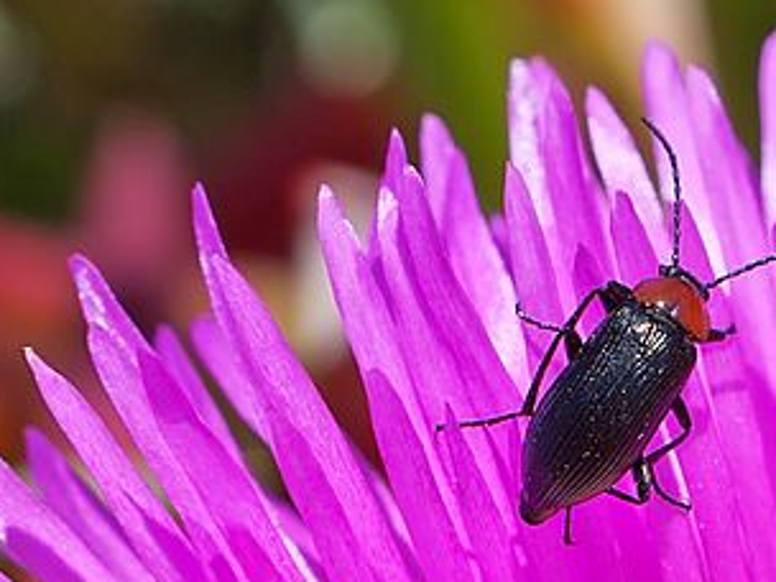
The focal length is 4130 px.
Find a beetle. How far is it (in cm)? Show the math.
Pixel: (619, 379)
Edges: (527, 522), (680, 159)
Span in pixels = sqrt((680 - 527)^2 + (522 - 159)^2) = 394 px
Real span: about 1.3 cm
Distance from the camera = focal length * real span / span in pixels = 4130 * 1.3 / 394 = 13.6 cm
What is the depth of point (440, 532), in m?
0.137
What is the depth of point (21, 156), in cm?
19.4
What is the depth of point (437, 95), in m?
0.172
